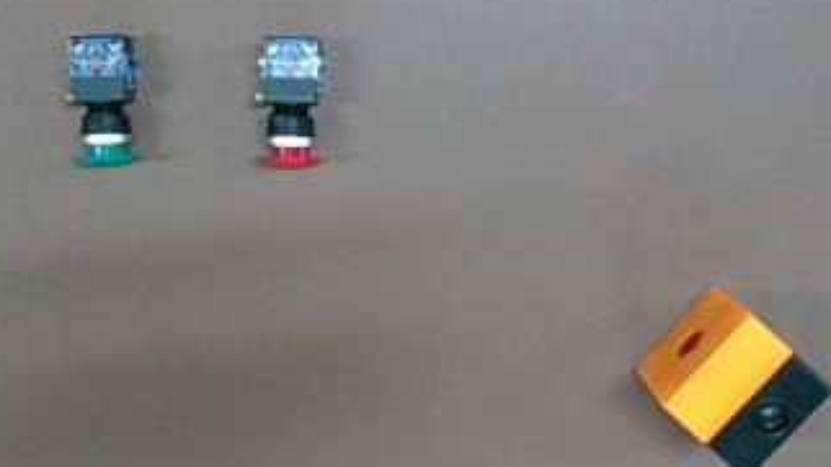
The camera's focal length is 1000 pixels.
Determine whether the orange block is narrower than 0.1 meters. True or false? -> True.
